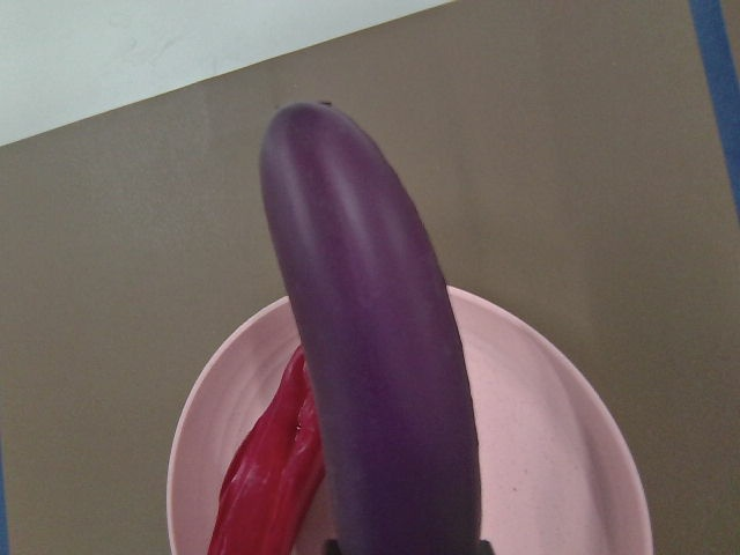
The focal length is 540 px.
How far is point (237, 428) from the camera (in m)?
0.259
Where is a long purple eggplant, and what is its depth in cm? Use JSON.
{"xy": [363, 278], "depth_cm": 9.5}
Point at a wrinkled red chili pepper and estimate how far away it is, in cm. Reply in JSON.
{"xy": [273, 476], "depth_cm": 22.5}
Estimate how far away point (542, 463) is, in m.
0.220
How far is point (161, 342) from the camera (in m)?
0.290
